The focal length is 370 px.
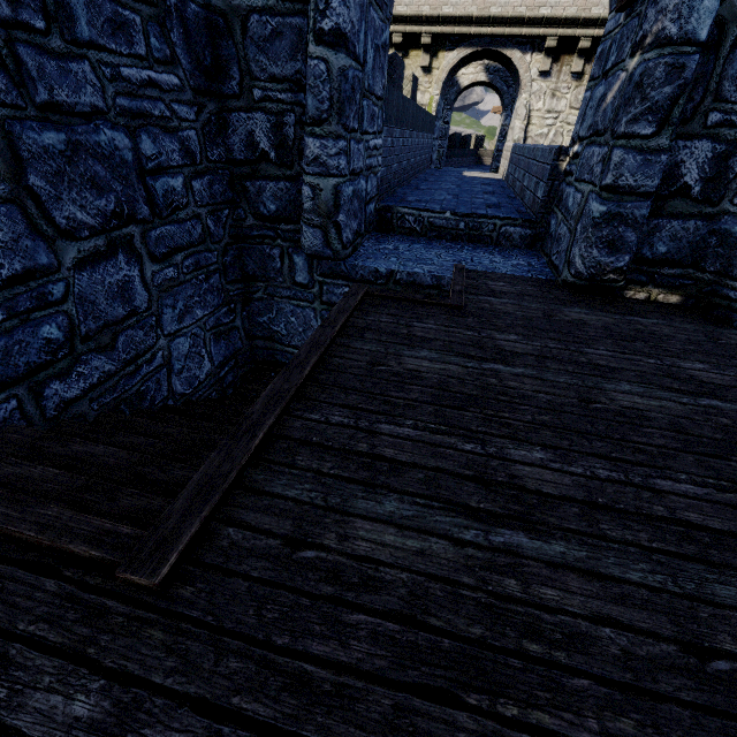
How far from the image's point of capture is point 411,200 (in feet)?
23.3

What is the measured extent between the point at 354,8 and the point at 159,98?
7.05 ft

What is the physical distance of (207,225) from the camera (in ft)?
15.0

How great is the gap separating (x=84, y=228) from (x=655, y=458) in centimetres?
445

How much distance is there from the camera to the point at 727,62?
10.7 feet

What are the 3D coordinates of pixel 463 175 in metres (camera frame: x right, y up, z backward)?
(3.26, 6.61, -12.63)

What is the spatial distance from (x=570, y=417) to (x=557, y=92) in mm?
15017

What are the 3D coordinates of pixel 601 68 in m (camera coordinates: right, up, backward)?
(2.85, 3.67, -4.51)

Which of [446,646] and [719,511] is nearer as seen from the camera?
[446,646]

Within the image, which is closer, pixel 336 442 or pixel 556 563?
pixel 556 563

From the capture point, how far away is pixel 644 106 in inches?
133

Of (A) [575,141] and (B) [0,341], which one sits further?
(A) [575,141]

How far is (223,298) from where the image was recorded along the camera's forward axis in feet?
17.0

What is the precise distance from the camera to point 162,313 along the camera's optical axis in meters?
4.10

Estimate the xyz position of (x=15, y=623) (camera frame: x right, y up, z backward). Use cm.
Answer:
(-119, -86, -125)

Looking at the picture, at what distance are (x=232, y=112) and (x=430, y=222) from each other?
3343 millimetres

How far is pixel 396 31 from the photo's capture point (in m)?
12.4

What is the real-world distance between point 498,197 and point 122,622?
29.6ft

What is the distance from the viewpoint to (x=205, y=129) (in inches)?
166

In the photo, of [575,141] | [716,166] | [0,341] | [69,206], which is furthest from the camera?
[575,141]

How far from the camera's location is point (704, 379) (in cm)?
289

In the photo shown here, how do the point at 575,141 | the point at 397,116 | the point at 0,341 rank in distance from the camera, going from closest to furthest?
1. the point at 0,341
2. the point at 575,141
3. the point at 397,116

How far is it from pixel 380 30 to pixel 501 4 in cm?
1047
